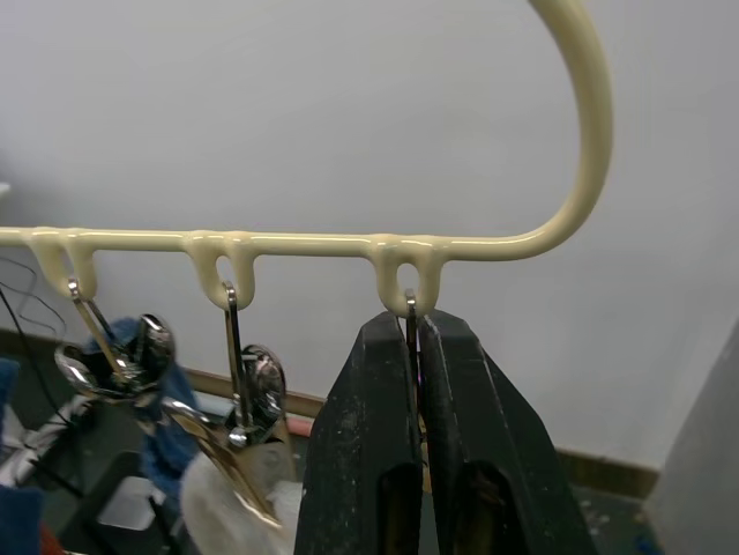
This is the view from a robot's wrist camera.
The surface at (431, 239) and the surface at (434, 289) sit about 1 cm from each other.
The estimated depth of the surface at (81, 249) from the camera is 11 cm.
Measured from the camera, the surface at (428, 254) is 10 cm away.
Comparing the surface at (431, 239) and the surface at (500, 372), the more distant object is the surface at (431, 239).
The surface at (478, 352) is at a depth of 8 cm.
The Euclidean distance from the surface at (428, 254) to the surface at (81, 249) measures 9 cm.
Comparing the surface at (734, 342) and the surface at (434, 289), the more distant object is the surface at (734, 342).
